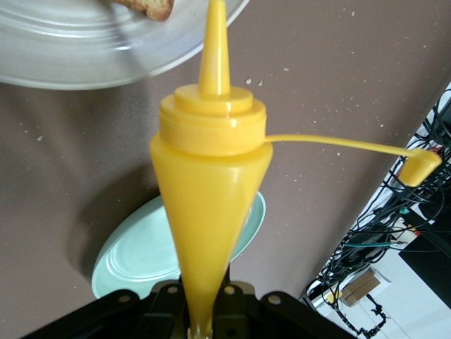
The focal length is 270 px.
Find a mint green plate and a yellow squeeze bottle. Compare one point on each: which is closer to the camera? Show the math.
Mint green plate: pixel (137, 258), depth ≈ 29.2 cm
Yellow squeeze bottle: pixel (212, 153), depth ≈ 8.1 cm
Compare the depths: 8.1 < 29.2
Closer: yellow squeeze bottle
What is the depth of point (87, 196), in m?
0.212
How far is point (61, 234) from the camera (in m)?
0.222
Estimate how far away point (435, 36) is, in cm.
33.4
